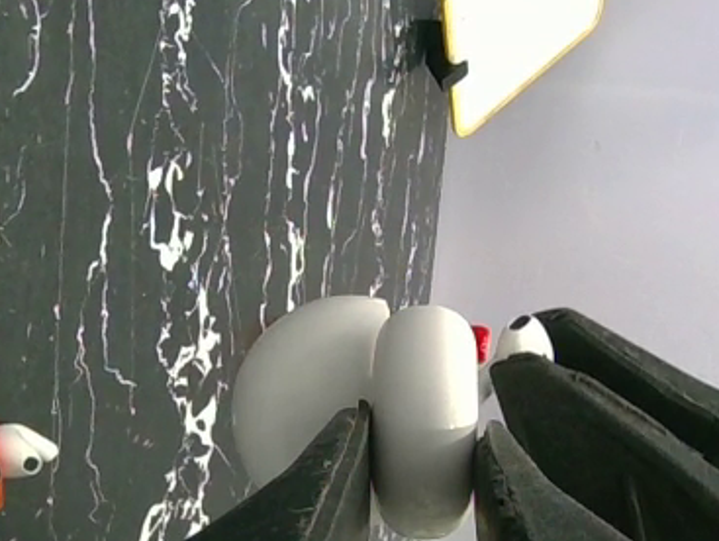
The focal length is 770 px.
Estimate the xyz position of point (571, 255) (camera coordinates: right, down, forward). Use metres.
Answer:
(0.225, -0.015, 0.802)

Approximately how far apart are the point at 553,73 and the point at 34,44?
0.669 m

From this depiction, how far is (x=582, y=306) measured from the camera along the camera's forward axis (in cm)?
79.9

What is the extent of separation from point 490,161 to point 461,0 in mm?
244

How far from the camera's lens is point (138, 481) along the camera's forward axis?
28.9 cm

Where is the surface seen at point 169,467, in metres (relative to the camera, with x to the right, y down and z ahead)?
(-0.076, 0.080, 0.312)

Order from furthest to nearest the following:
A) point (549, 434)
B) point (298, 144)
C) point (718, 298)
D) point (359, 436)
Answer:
point (718, 298) > point (298, 144) > point (549, 434) > point (359, 436)

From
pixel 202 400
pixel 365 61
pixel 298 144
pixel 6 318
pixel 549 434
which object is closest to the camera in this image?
pixel 549 434

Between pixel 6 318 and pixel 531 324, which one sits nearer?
pixel 531 324

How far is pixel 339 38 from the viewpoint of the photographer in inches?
17.89

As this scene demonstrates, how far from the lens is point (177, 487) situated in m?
0.318

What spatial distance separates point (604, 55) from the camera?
2.592 feet

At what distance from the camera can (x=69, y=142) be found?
0.779ft

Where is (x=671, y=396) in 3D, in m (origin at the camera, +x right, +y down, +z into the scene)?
(0.072, 0.029, 0.170)

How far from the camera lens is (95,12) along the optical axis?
0.243 m

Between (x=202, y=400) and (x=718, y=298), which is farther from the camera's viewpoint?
(x=718, y=298)

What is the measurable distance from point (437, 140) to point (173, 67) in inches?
19.61

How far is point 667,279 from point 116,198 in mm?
649

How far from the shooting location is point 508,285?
0.821m

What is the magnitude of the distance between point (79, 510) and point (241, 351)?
0.124 meters

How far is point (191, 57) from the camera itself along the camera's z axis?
0.983 ft

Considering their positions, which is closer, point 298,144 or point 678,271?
point 298,144

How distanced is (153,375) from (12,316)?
81mm
